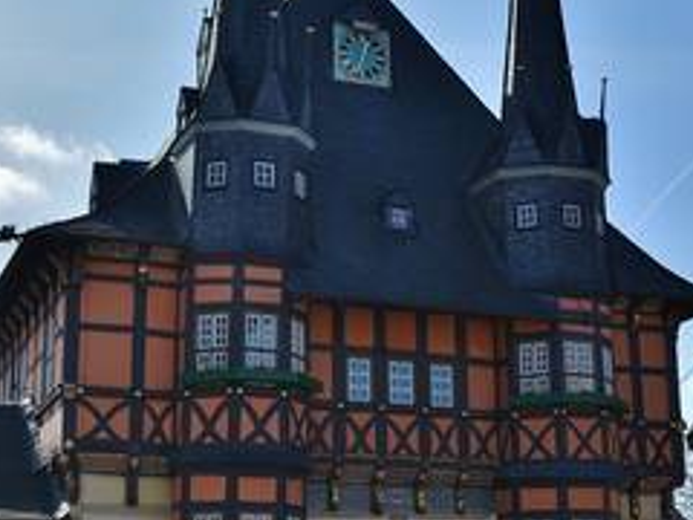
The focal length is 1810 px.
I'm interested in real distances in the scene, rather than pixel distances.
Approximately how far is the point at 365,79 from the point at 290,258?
276 inches

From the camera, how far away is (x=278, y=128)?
38.7m

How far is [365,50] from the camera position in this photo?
144ft

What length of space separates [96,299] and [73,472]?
357cm

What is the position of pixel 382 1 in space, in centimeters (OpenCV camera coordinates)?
(90, -643, 4510)

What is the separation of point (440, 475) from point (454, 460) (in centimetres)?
45

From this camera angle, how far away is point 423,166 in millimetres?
42808

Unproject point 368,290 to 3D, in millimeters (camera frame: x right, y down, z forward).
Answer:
(469, 651, 38945)

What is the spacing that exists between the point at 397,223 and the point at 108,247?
6980 millimetres

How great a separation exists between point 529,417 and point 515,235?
435cm

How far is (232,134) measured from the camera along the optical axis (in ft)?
126

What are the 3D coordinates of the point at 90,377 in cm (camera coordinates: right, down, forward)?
(-510, 235, 3693)

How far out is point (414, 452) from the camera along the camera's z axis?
39.3 m

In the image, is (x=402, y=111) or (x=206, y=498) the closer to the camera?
(x=206, y=498)

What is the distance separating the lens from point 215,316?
122 feet

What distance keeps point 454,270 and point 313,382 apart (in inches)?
193

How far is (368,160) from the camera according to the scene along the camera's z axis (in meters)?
42.1

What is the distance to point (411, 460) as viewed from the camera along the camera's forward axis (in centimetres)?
3926

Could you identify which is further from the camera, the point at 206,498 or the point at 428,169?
the point at 428,169

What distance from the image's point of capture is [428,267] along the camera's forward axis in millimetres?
40478
